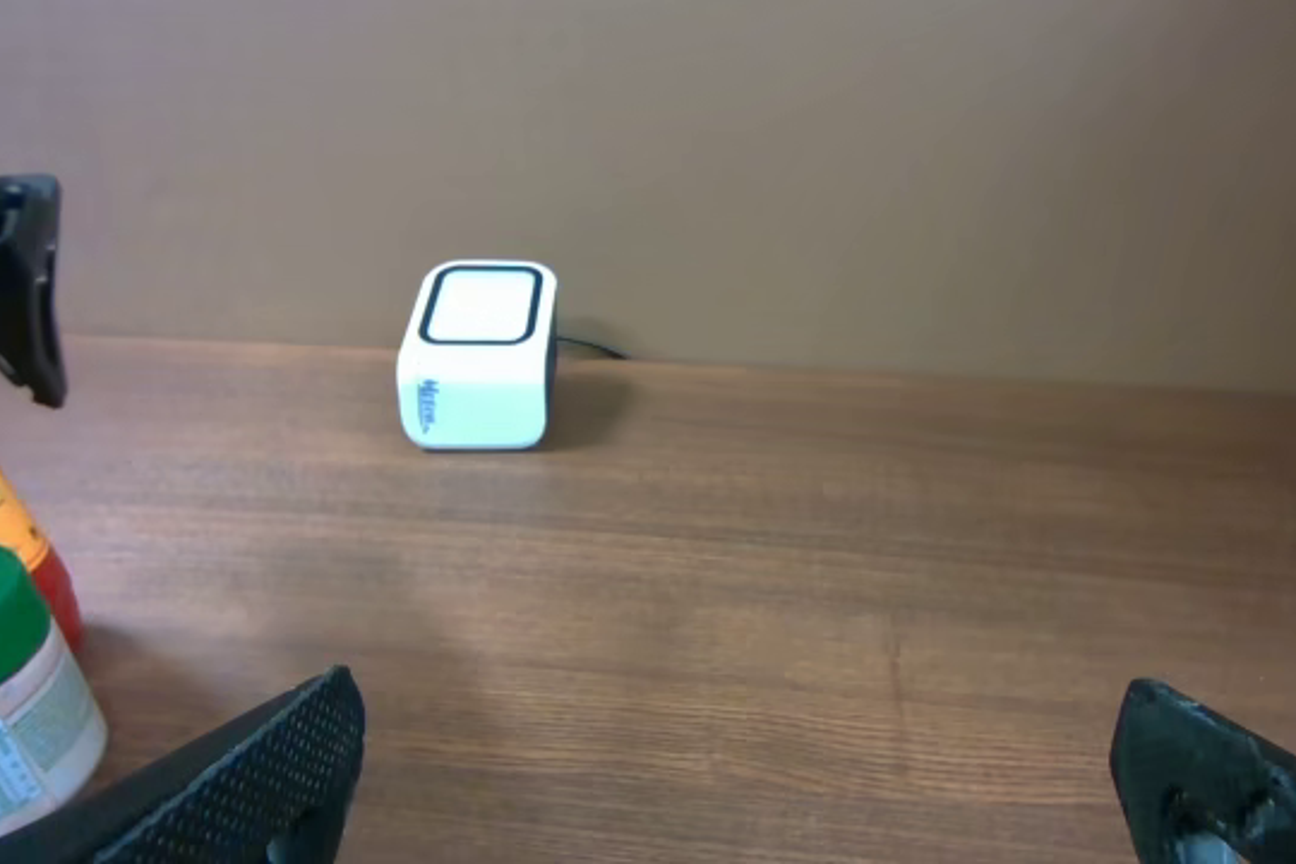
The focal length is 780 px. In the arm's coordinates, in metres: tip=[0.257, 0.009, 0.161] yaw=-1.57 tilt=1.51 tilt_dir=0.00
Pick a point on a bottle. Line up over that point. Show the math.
Bottle: at (39, 711)
Where the gripper would land: below the picture
Error right in the picture ≈ -0.209 m
Error up in the picture ≈ 0.099 m
Picture right, in the arm's axes = (cos(yaw), sin(yaw)) = (cos(-1.57), sin(-1.57)) = (0.001, -1.000)
Picture up, in the arm's axes = (-sin(yaw), cos(yaw)) = (1.000, 0.001)
Move = error right × picture right + error up × picture up = -0.209 × (0.001, -1.000) + 0.099 × (1.000, 0.001) = (0.099, 0.209) m
Goal = tip + move = (0.257, 0.009) + (0.099, 0.209) = (0.356, 0.218) m
Length of the move = √(0.099² + 0.209²) = 0.231 m
Lined up before moving (within 0.02 m)? 0.231 ≥ 0.02, so no
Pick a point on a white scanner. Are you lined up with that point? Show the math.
White scanner: at (476, 351)
Where the gripper would land: below the picture
Error right in the picture ≈ -0.158 m
Error up in the picture ≈ 0.375 m
Picture right, in the arm's axes = (cos(yaw), sin(yaw)) = (cos(-1.57), sin(-1.57)) = (0.001, -1.000)
Picture up, in the arm's axes = (-sin(yaw), cos(yaw)) = (1.000, 0.001)
Move = error right × picture right + error up × picture up = -0.158 × (0.001, -1.000) + 0.375 × (1.000, 0.001) = (0.375, 0.158) m
Goal = tip + move = (0.257, 0.009) + (0.375, 0.158) = (0.632, 0.167) m
Length of the move = √(0.375² + 0.158²) = 0.407 m
Lined up (within 0.02 m)? 0.407 ≥ 0.02, so no
